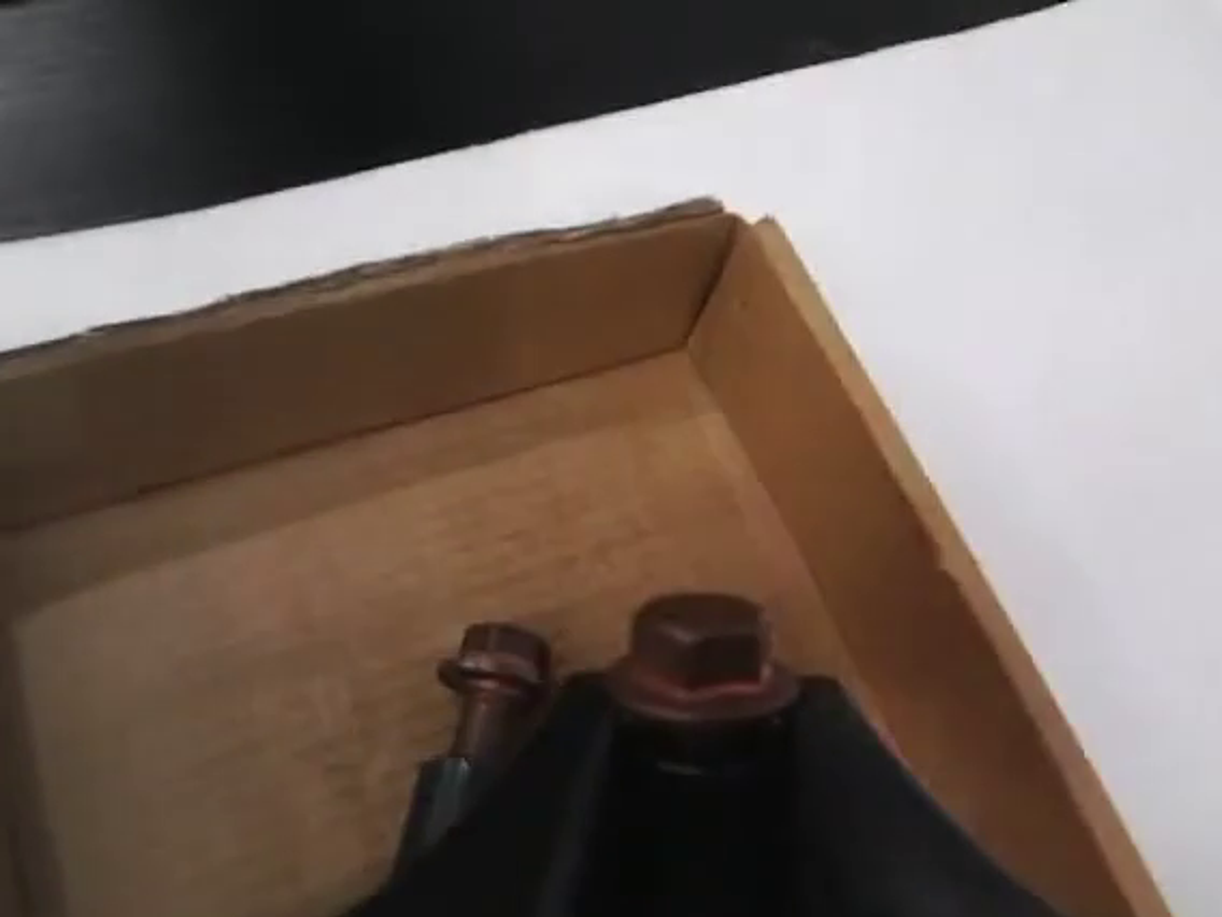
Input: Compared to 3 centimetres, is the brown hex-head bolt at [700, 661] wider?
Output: no
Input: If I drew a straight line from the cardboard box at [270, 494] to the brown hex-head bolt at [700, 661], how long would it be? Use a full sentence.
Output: As the crow flies, the cardboard box at [270, 494] to the brown hex-head bolt at [700, 661] is 12.4 centimetres.
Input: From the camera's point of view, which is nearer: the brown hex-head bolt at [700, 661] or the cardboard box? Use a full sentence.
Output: Comparing how far the brown hex-head bolt at [700, 661] and the cardboard box are from the camera, the nearer is the brown hex-head bolt.
